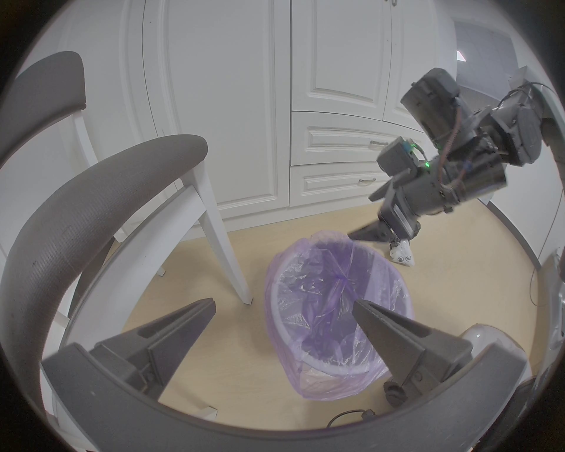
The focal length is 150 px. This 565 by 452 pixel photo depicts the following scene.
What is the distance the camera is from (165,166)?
0.096 metres

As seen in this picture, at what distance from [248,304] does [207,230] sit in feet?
1.026

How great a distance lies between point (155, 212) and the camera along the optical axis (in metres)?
0.124

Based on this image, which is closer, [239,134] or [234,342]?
[234,342]

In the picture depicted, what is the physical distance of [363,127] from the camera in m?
0.472

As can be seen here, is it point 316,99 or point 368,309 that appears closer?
point 368,309

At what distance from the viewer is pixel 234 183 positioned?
50.5 centimetres

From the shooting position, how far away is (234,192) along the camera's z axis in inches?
20.84

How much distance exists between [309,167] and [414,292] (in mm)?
607

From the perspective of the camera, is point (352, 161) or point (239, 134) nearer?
point (239, 134)

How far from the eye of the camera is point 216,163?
0.440 metres

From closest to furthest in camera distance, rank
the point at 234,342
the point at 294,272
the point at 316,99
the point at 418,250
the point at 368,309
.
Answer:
1. the point at 368,309
2. the point at 294,272
3. the point at 234,342
4. the point at 316,99
5. the point at 418,250

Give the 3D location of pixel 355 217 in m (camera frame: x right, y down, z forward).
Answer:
(0.368, -0.043, 0.718)

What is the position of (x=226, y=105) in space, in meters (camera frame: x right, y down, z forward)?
(-0.152, -0.333, 0.337)

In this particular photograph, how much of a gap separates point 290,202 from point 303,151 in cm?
21.2

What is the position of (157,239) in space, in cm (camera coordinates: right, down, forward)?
(-11.4, 1.2, 11.5)

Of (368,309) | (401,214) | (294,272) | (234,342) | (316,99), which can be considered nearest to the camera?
(368,309)

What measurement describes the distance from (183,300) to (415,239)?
101.5cm

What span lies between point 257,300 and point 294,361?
0.301 meters

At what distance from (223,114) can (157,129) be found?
0.199 m

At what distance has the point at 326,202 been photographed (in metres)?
0.698

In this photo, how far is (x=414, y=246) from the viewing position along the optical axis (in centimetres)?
56.4

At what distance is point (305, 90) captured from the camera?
0.358 m
